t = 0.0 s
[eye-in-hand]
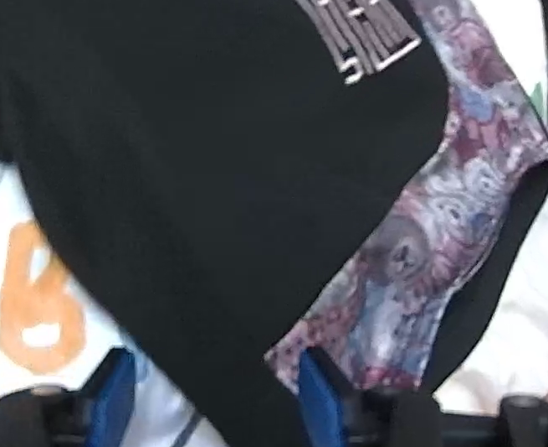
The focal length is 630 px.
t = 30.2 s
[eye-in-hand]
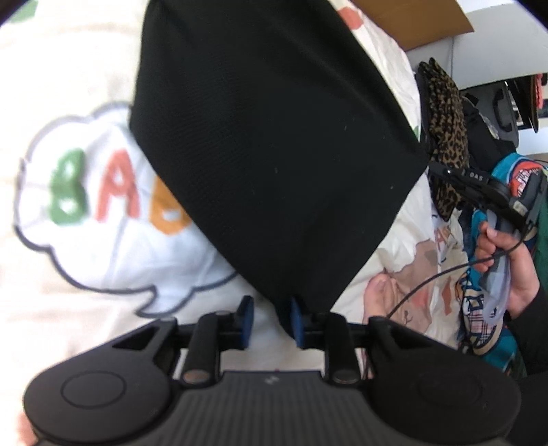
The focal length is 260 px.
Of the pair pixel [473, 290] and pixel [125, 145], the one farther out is pixel [473, 290].
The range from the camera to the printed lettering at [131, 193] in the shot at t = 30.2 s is 122mm.
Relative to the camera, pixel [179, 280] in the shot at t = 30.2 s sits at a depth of 136mm.
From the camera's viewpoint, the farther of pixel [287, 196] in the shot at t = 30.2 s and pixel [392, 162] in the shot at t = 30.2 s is pixel [392, 162] in the shot at t = 30.2 s.
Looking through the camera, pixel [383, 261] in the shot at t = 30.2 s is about 276mm away.
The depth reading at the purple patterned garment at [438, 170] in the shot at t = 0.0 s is 339mm.
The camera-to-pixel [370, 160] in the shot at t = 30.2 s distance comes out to 228mm.
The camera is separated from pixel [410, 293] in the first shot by 272mm.
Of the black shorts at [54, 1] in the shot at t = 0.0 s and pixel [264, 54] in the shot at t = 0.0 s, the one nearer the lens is the black shorts at [54, 1] in the shot at t = 0.0 s.
